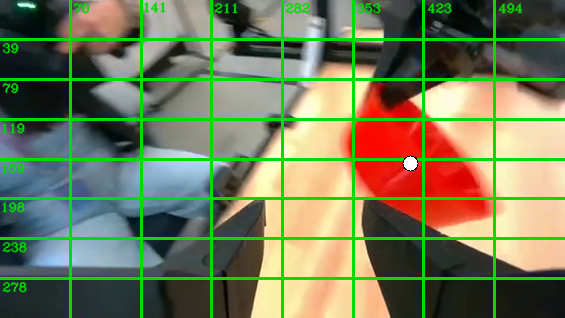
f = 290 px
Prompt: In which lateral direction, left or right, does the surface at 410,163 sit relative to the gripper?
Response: right

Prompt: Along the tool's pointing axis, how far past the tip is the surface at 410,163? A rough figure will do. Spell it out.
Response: eight centimetres

